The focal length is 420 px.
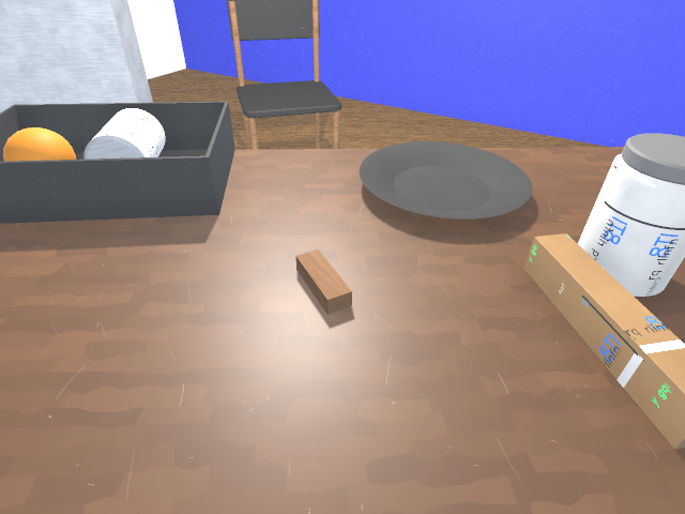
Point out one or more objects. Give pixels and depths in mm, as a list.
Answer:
- block (323, 282): 394 mm
- plate (445, 180): 594 mm

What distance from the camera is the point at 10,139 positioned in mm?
511

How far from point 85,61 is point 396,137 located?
188.7 centimetres

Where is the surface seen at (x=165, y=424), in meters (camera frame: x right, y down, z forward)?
(-0.124, 0.118, 0.298)

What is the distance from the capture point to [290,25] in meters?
2.004

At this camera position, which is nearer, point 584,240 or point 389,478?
point 389,478

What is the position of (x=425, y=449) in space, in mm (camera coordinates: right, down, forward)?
(56, 130, 287)

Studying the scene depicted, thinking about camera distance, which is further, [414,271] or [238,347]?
[414,271]

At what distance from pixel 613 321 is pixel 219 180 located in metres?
0.443

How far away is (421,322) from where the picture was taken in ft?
1.247

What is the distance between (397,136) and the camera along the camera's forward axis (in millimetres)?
2822

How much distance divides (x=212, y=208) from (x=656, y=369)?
45.6 cm

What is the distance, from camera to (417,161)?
2.081ft

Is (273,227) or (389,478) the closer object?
(389,478)

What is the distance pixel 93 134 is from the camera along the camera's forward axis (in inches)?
25.05

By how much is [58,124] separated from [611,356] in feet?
2.443

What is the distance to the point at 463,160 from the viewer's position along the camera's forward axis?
2.072 feet

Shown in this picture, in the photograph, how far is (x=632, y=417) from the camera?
30.9 cm
